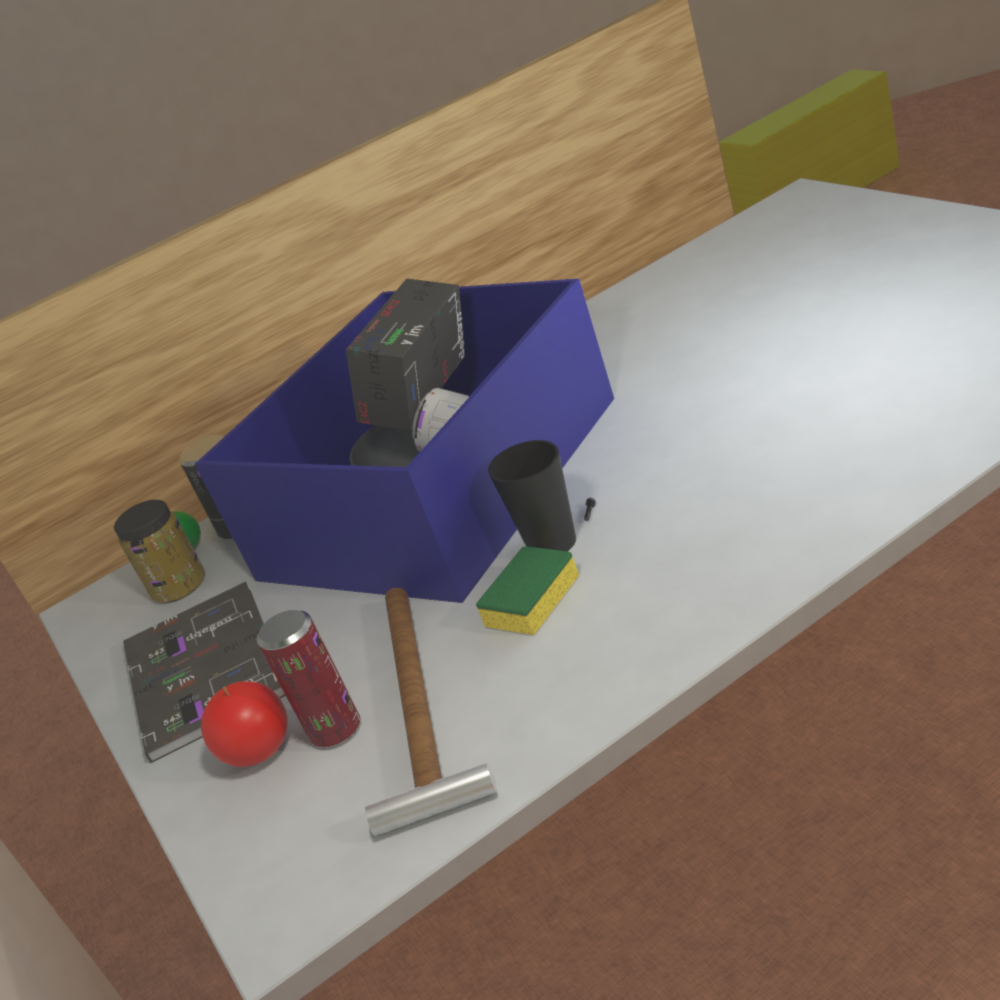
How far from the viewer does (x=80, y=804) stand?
2578 millimetres

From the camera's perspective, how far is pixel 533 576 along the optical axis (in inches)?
48.74

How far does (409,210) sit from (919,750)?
1198mm

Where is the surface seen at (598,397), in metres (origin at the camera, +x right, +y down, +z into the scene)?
(0.122, -0.127, 1.522)

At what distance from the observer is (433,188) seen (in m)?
1.87

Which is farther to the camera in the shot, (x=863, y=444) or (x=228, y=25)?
(x=228, y=25)

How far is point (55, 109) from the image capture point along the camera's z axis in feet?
15.53

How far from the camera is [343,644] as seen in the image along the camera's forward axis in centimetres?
129.7

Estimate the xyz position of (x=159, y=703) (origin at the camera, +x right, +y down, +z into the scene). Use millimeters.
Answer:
(-357, 213, 1287)

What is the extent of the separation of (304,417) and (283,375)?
1.163ft

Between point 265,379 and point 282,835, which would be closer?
point 282,835

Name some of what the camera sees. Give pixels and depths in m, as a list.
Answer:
- cup (535, 494): 1.256 m
- sponge (527, 590): 1.222 m

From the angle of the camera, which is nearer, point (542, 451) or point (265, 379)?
point (542, 451)

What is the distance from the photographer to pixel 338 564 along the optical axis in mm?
1356

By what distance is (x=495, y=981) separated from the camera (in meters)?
1.90

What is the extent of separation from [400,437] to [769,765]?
3.110 ft

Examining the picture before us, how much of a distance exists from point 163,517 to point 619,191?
1004 mm

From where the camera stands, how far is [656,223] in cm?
210.4
